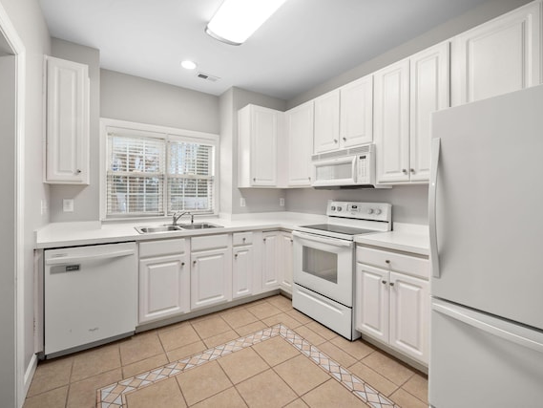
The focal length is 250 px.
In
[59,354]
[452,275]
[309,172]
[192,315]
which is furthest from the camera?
[309,172]

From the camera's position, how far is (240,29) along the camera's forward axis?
205 cm

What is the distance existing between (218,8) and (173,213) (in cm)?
226

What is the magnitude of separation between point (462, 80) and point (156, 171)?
3116mm

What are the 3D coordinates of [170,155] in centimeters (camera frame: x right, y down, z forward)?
(-131, -63, 325)

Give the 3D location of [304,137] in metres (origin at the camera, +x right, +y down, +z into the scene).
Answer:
(0.40, -0.82, 3.13)

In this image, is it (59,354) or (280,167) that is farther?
(280,167)

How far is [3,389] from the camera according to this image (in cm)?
135

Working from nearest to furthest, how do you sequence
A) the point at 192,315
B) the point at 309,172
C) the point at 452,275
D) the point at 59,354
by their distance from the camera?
the point at 452,275, the point at 59,354, the point at 192,315, the point at 309,172

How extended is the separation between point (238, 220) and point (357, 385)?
2.21 metres

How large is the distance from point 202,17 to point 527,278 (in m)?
2.61

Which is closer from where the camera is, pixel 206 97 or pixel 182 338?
pixel 182 338

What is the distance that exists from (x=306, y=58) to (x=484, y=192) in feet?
7.27

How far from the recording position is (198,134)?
11.2 ft

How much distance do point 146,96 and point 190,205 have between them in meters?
1.45

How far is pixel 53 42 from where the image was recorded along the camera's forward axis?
2255 millimetres

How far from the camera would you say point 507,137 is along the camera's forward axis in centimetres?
114

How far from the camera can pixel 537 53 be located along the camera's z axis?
1.53 m

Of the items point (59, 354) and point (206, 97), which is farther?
point (206, 97)

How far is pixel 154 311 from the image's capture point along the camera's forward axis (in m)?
2.31

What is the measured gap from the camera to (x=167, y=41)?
2.34 m

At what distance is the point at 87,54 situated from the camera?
7.89ft

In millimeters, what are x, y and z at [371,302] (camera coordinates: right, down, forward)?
(808, 798, 2100)
